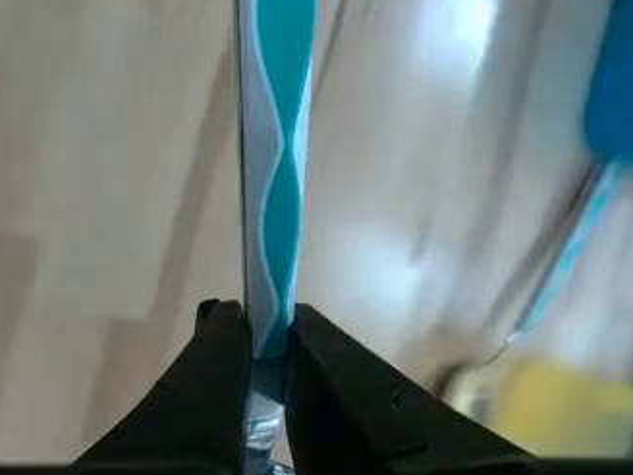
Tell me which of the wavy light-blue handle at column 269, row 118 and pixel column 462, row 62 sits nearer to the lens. wavy light-blue handle at column 269, row 118
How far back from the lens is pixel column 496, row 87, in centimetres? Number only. 31.7
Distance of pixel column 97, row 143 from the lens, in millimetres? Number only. 189
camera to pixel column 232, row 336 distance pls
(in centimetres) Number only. 8.9
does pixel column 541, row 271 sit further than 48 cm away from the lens no
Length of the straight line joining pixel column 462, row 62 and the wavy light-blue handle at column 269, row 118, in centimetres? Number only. 23.2
